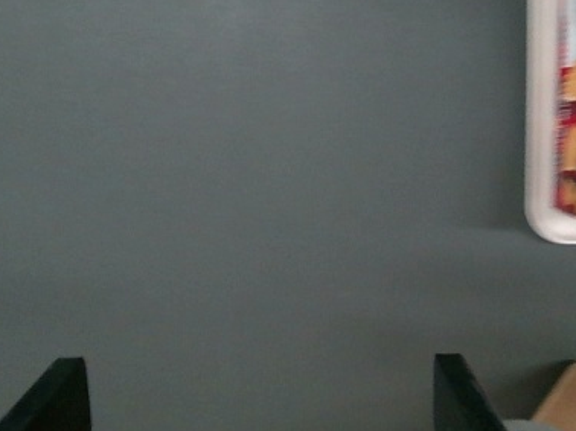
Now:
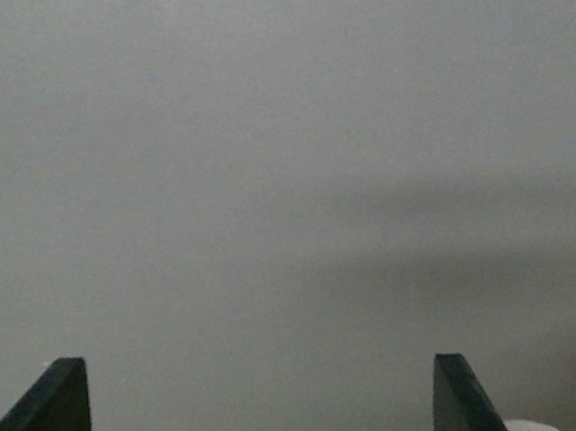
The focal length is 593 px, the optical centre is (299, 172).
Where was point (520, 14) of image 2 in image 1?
[346, 72]
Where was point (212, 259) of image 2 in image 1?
[32, 272]
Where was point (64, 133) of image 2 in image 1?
out of view
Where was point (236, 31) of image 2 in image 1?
[76, 54]
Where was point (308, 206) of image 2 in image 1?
[127, 234]
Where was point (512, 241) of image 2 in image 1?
[324, 301]
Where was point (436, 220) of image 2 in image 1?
[249, 267]
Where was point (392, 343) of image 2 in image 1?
[197, 387]
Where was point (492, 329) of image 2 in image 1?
[298, 390]
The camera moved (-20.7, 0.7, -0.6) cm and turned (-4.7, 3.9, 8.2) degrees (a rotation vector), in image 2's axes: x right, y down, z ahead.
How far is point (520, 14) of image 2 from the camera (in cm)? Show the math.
Match in image 1: (346, 72)
Lens distortion: small
Corrected for the turn = (346, 72) rotated by (4.7, -3.9, -8.2) degrees = (288, 19)
Disparity in x = 288 - 520 = -232 px
Pixels from centre = 288 - 299 = -11 px
Depth = (focal length * move right - pixels from centre * move ahead) / disparity = (593 * (-20.7) - (-11) * (-0.6)) / (-232) = (-12275.1 - 6.6) / (-232) = -12281.7 / (-232) = 52.9 cm
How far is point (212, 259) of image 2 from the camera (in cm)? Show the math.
Match in image 1: (32, 272)
Lens distortion: small
Corrected for the turn = (32, 272) rotated by (4.7, -3.9, -8.2) degrees = (0, 266)
Disparity in x = 0 - 212 = -212 px
Pixels from centre = 0 - 299 = -299 px
Depth = (focal length * move right - pixels from centre * move ahead) / disparity = (593 * (-20.7) - (-299) * (-0.6)) / (-212) = (-12275.1 - 179.4) / (-212) = -12454.5 / (-212) = 58.7 cm
